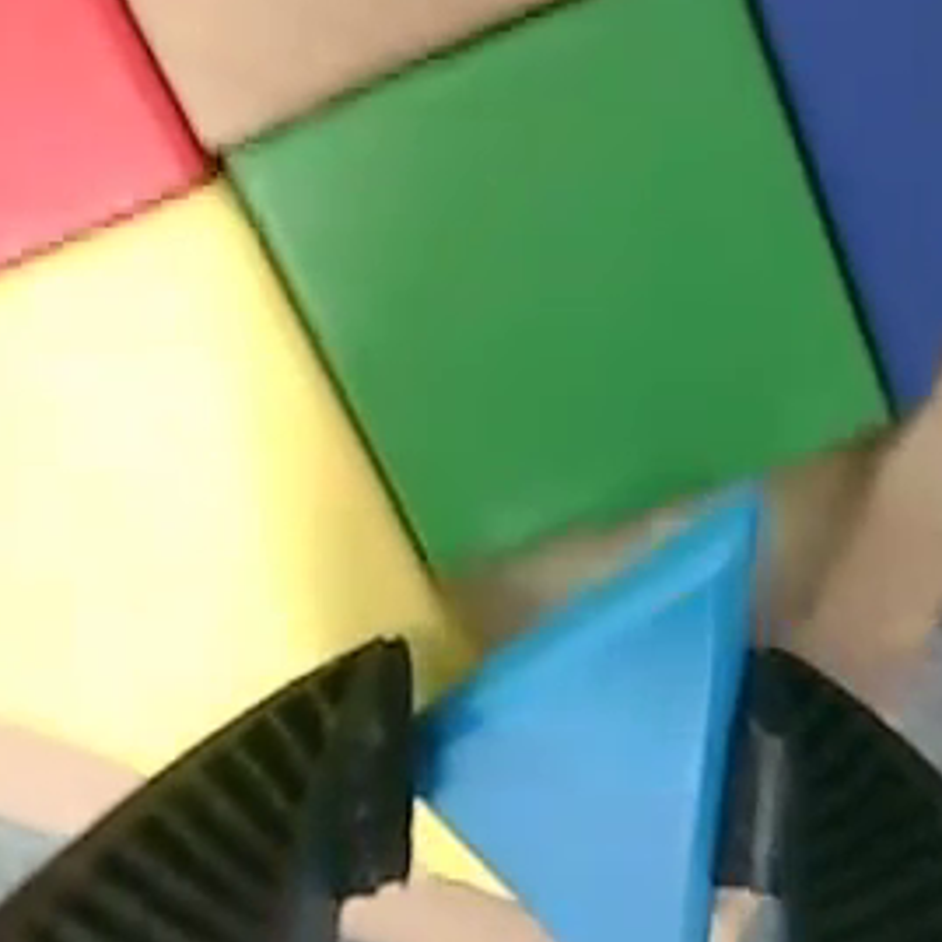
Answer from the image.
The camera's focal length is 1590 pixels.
1. After a horizontal flip of the picture, which one should I tell a viewer is the leftmost, the yellow triangle at (47, 488) or the green square at (558, 260)?
A) the yellow triangle
B) the green square
B
2. If the yellow triangle at (47, 488) is struck on the side facing away from the green square at (558, 260), which way does it get knocked from the camera's view, right or left?
A) left
B) right
B
3. Trimming the image upward from its lower edge, which of the yellow triangle at (47, 488) or the light blue triangle at (607, 786) is the last to be trimmed off?
A) the light blue triangle
B) the yellow triangle
B
4. If this photo were flipped upside down, would the yellow triangle at (47, 488) appear above the light blue triangle at (607, 786)?
A) yes
B) no
B
